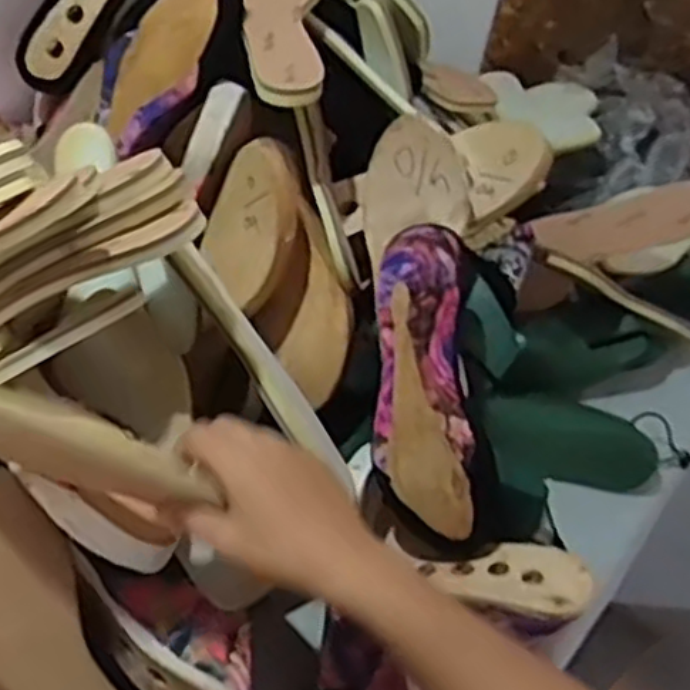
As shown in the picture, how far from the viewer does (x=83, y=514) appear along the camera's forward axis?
50.0cm

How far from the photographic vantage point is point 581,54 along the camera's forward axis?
3.548ft

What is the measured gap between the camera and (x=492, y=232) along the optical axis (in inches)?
32.49

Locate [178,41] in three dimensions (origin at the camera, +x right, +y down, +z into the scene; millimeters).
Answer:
(-129, -232, 687)

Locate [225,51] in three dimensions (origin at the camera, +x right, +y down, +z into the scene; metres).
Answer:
(-0.096, -0.232, 0.712)

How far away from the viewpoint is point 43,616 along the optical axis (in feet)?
1.677

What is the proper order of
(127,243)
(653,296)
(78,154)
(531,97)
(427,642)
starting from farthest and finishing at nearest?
(531,97)
(653,296)
(78,154)
(127,243)
(427,642)

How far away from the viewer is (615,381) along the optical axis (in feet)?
2.802

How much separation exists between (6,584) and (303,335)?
307 mm

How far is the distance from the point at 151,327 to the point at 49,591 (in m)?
0.204

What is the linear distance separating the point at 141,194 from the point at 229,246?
0.541ft

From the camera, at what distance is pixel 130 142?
715mm

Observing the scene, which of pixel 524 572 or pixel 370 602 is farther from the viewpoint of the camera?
pixel 524 572

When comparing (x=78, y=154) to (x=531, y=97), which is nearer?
(x=78, y=154)

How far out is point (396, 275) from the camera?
621 mm

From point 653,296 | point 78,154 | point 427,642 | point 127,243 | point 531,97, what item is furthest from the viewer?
point 531,97

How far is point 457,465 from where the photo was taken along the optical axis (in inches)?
25.28

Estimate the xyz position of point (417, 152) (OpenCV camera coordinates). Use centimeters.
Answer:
(5.5, -15.0, 71.8)

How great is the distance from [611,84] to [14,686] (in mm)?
843

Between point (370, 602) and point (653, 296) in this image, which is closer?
point (370, 602)

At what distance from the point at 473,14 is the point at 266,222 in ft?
2.269

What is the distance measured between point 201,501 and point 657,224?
549 millimetres

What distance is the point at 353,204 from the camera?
0.765m
